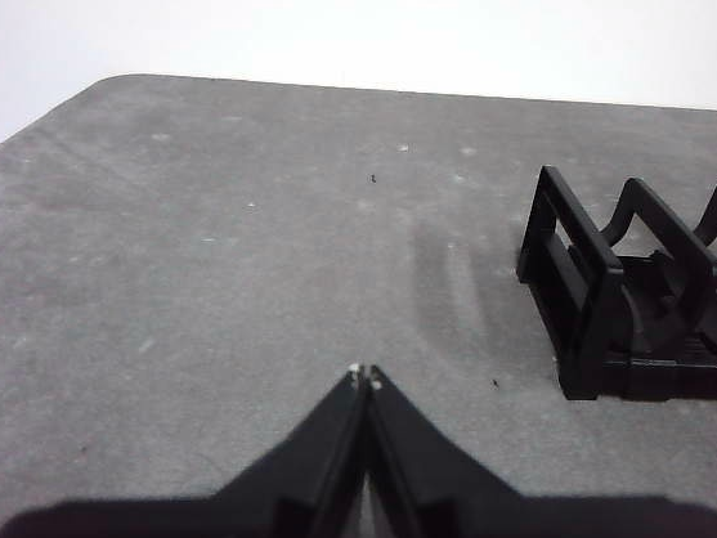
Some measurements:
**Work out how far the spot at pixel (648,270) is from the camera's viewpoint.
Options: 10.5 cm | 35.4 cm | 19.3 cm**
35.4 cm

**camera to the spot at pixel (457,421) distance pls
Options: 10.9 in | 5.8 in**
10.9 in

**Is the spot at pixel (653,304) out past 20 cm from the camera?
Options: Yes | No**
Yes

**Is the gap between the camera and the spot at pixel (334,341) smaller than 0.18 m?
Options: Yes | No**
No

